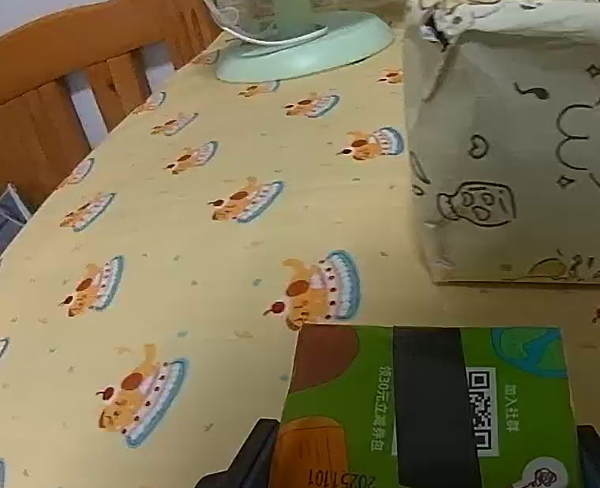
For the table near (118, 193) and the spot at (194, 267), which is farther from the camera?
table near (118, 193)
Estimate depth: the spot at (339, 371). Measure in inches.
4.6
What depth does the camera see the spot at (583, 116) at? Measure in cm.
10.7
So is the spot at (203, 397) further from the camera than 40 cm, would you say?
no
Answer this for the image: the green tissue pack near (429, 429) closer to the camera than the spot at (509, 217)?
yes
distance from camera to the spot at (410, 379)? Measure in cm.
10.9
